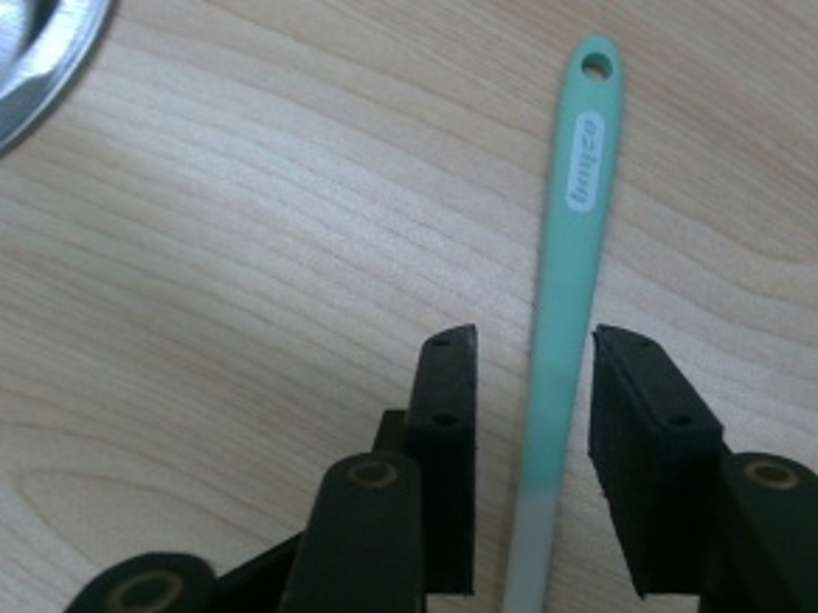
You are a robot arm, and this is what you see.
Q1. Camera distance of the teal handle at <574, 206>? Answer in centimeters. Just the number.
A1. 14.4

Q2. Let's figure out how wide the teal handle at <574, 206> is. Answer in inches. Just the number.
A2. 0.5

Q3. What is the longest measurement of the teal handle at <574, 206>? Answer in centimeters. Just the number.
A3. 10.8

